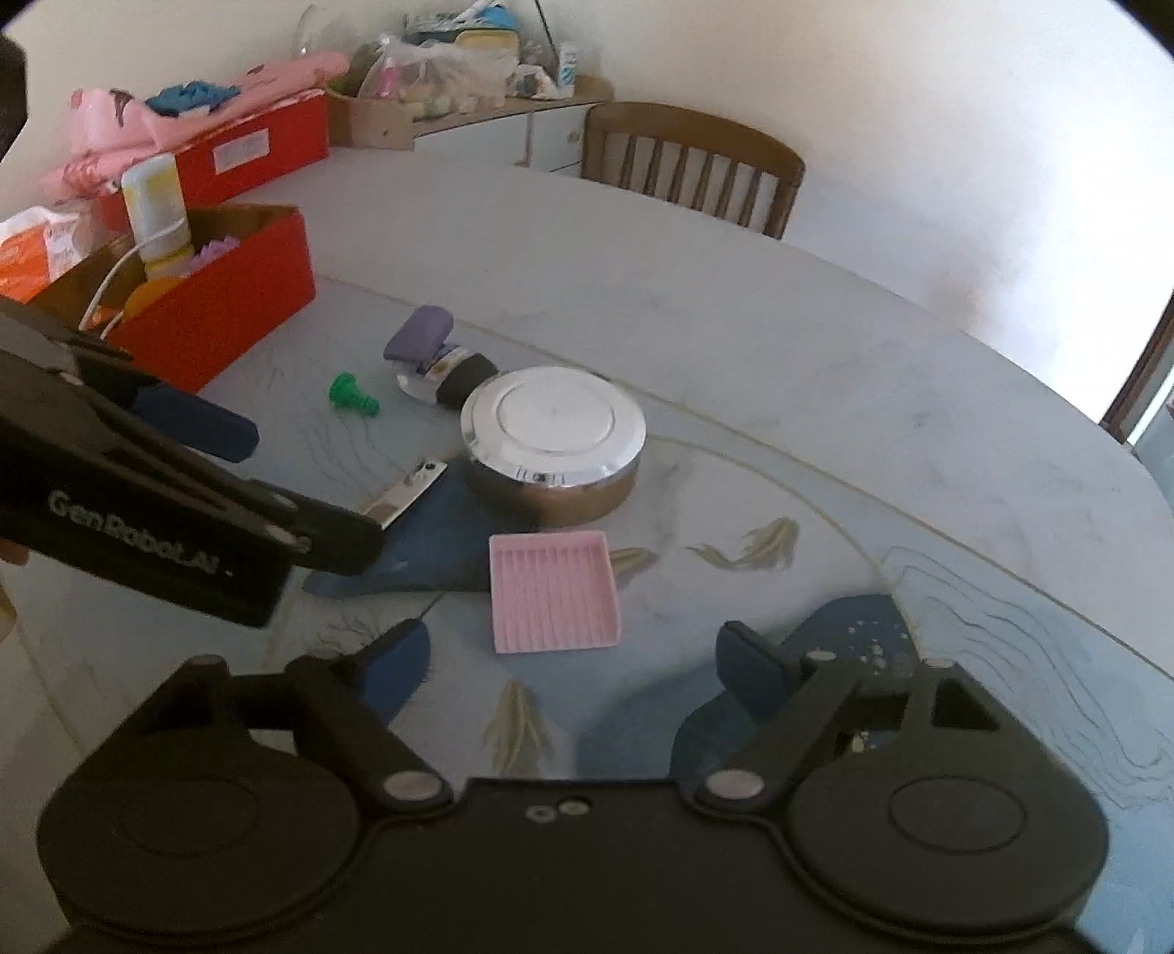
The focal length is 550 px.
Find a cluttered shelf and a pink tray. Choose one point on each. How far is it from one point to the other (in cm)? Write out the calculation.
Cluttered shelf: pixel (469, 66), depth ≈ 62.8 cm
Pink tray: pixel (555, 591), depth ≈ 18.6 cm
Offset in the image plane ≈ 71.1 cm
Depth offset = 62.8 − 18.6 = 44.2 cm
Straight-line distance = √(offset in the image plane² + depth offset²) = √(71.1² + 44.2²) = 83.7 cm
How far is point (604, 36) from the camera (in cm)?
84.5
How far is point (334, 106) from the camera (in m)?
0.574
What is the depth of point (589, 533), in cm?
19.9
